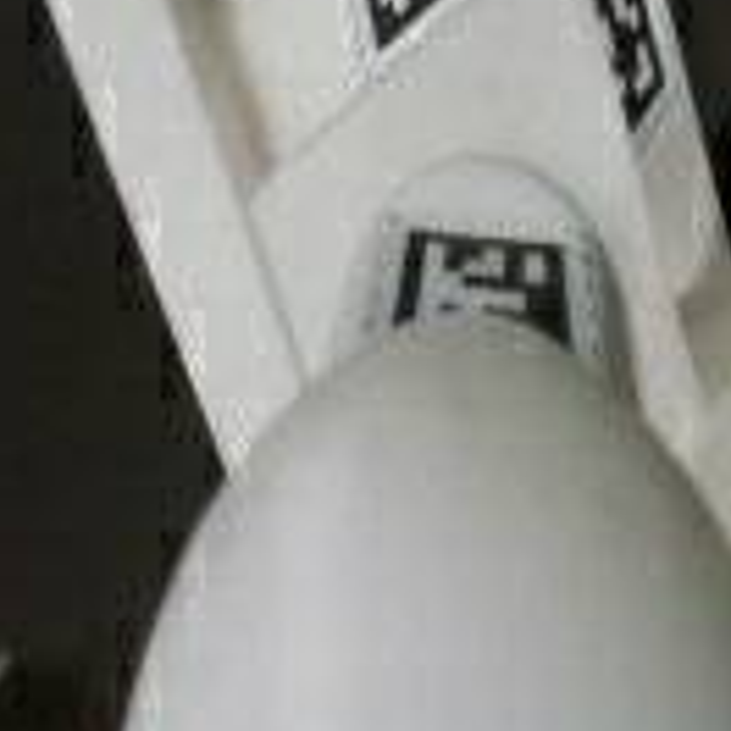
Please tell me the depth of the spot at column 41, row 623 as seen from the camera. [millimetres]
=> 237 millimetres
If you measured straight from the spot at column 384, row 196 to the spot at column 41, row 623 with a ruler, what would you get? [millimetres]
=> 145 millimetres
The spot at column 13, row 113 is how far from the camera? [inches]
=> 8.0 inches
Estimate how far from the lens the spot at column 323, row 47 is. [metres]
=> 0.177 metres
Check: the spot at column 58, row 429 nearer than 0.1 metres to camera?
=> Nope
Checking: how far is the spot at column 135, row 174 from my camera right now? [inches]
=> 6.6 inches
